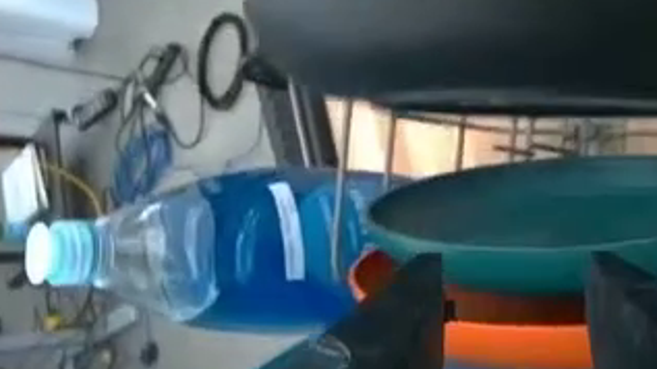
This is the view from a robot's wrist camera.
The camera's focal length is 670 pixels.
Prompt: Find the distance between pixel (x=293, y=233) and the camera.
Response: 0.38 m

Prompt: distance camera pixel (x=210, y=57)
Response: 2.32 m

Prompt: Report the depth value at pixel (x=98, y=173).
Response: 2.87 m

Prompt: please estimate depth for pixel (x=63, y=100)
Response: 3.21 m

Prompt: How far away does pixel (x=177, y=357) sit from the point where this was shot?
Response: 2.33 m

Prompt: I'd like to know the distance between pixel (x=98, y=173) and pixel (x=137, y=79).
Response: 0.44 m

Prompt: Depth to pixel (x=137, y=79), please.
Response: 2.68 m

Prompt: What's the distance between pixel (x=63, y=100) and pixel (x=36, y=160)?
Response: 0.41 m

